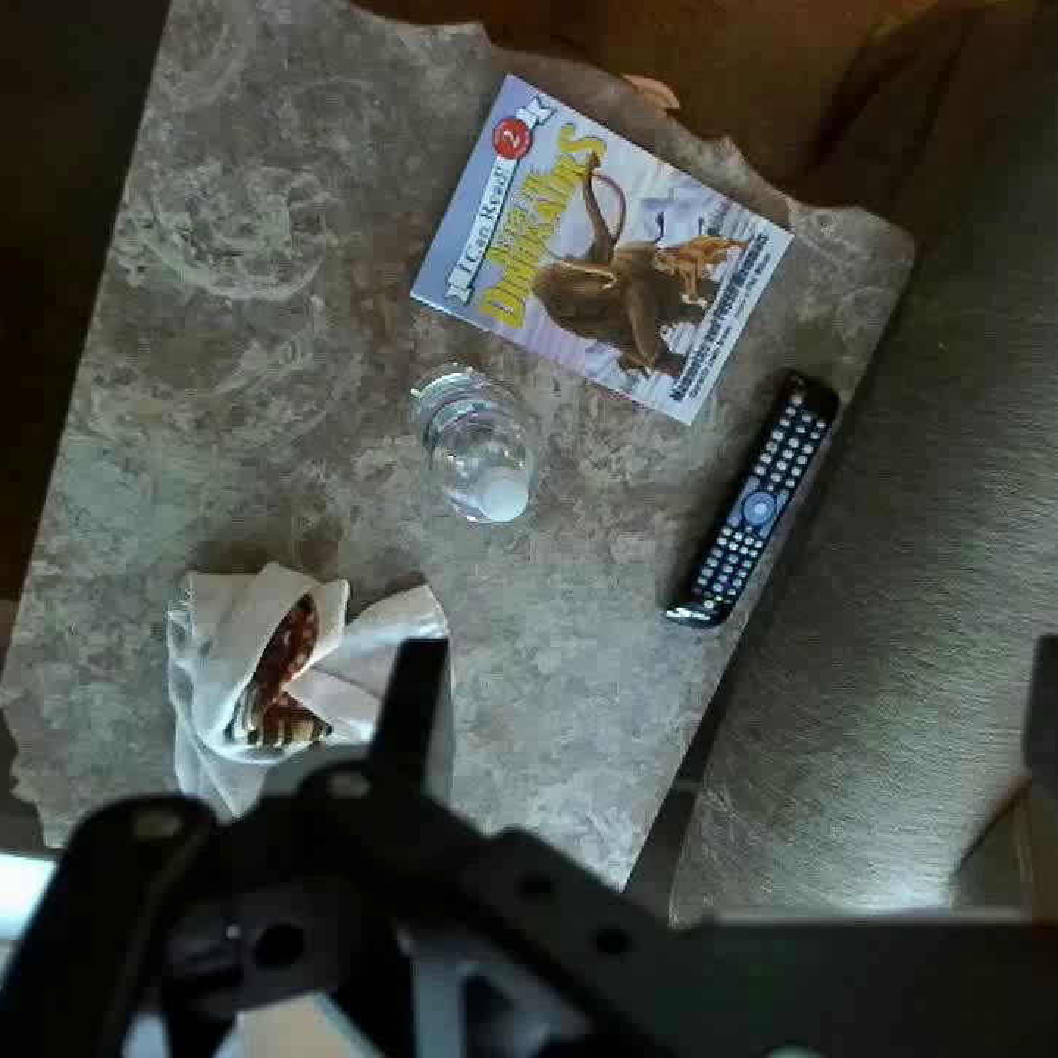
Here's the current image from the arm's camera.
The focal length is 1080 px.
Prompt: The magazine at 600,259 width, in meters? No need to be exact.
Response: 0.15 meters

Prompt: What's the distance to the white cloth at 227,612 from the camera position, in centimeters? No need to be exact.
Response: 75 centimeters

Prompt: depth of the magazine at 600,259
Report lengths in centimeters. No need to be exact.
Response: 75 centimeters

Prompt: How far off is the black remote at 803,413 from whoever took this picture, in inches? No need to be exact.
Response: 32 inches

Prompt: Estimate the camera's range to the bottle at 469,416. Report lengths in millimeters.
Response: 721 millimeters

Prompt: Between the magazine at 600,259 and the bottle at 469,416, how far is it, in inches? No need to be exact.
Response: 6 inches

